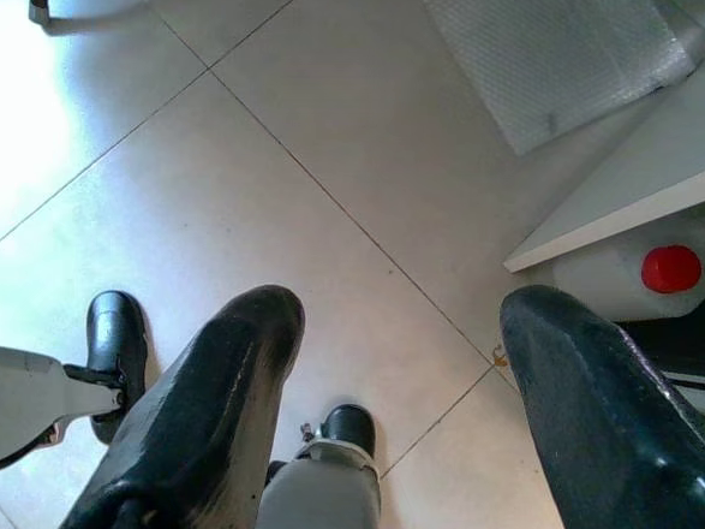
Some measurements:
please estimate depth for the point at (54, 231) 62.1 cm
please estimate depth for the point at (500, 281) 61.9 cm
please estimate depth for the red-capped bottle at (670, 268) 42.7 cm
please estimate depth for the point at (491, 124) 62.1 cm
